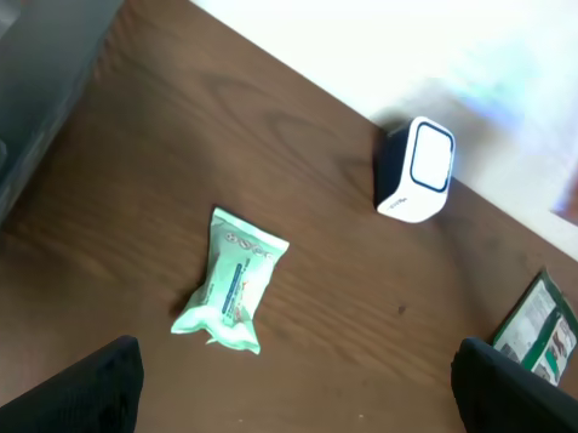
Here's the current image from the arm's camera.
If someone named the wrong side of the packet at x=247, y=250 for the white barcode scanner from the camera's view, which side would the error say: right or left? left
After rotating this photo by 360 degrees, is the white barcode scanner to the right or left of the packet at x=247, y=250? right
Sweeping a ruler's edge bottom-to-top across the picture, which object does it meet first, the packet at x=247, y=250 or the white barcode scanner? the packet
